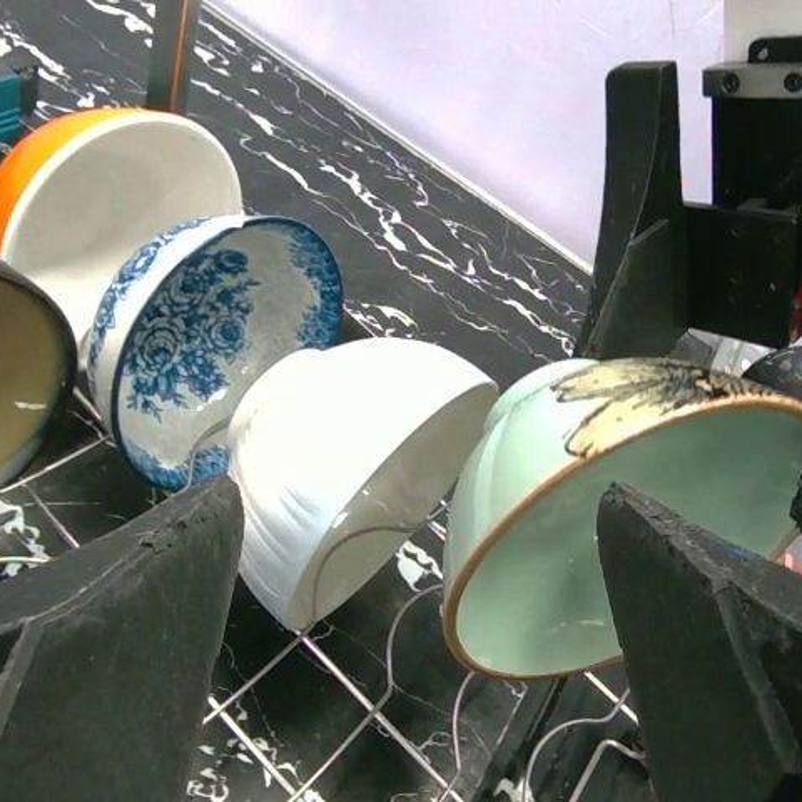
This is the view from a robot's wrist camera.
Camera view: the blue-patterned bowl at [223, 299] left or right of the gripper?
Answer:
Left, I think.
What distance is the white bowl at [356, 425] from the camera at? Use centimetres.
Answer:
It's 22.5 cm away.
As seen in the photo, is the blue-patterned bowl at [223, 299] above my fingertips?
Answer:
Yes.
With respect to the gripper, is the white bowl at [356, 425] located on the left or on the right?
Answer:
Pretty sure it's left.
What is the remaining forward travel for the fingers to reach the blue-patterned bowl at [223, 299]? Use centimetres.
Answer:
16.4 cm or so.
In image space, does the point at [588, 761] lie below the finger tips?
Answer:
Yes.
